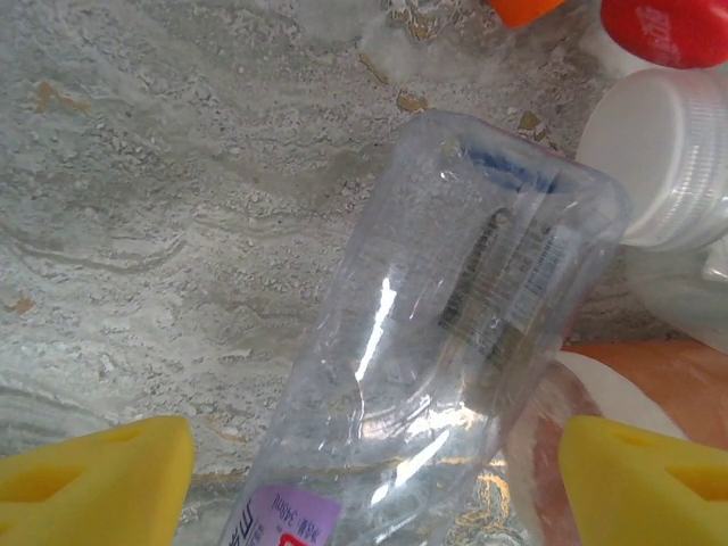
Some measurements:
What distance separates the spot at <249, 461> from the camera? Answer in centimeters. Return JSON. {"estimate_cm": 15.3}
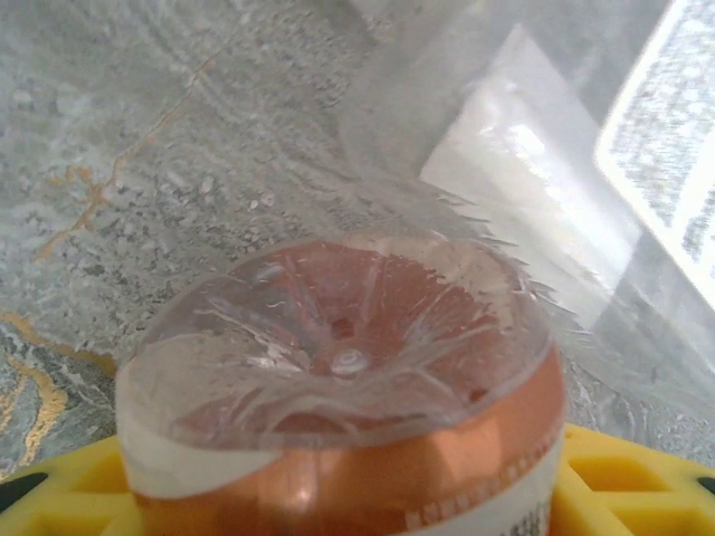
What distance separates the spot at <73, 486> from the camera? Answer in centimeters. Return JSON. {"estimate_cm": 6.1}
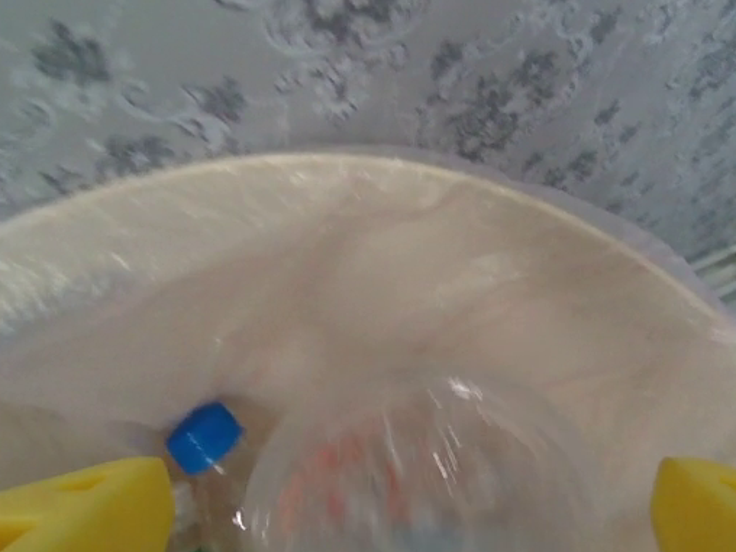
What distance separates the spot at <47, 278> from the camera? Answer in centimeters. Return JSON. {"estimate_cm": 14.3}
